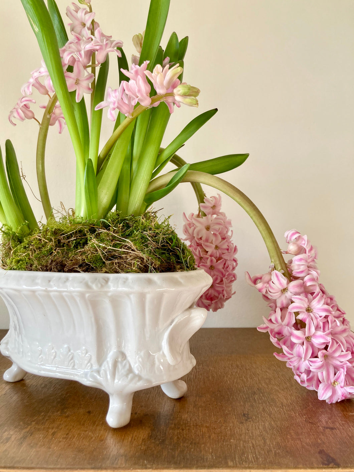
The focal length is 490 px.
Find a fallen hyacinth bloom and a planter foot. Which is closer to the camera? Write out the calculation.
Fallen hyacinth bloom: pixel (212, 251), depth: about 44.1 cm
Planter foot: pixel (119, 410), depth: about 33.0 cm
Comparison: 33.0 < 44.1
Closer to the camera: planter foot
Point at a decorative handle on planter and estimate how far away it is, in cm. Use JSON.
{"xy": [181, 332], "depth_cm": 34.2}
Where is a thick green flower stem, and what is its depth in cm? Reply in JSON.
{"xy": [241, 203], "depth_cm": 37.2}
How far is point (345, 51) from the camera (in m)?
0.608
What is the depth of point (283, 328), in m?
0.360
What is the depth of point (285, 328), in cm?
35.9
